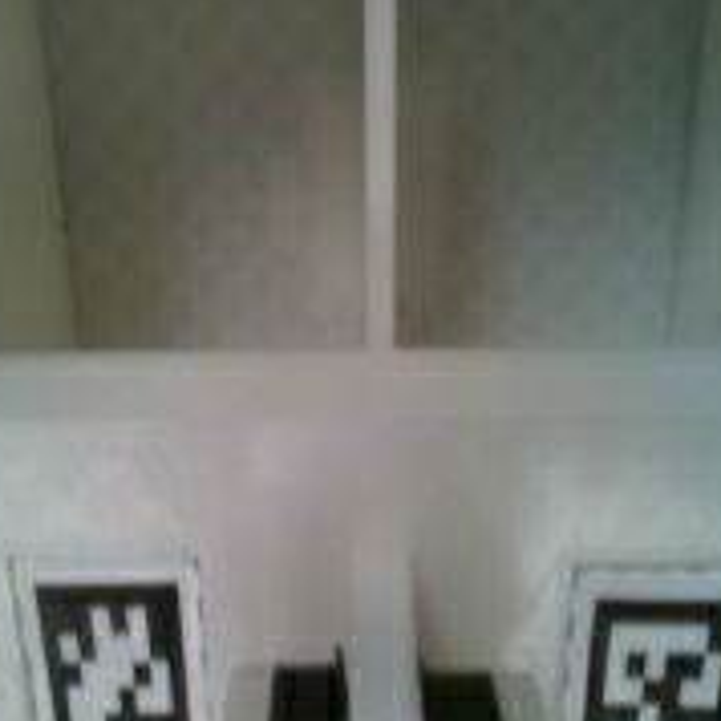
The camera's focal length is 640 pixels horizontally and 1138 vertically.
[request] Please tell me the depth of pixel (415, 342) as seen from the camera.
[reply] The camera is 13.6 cm from pixel (415, 342).
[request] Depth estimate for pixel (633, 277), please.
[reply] Looks like 13.3 cm.
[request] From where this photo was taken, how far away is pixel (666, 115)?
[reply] Roughly 12.6 cm.
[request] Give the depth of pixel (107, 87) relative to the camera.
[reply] Roughly 12.4 cm from the viewpoint.
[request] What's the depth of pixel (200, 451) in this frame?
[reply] The depth is 7.0 cm.
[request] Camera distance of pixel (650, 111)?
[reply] The depth is 12.5 cm.
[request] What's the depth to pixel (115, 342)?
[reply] I'd say 13.6 cm.
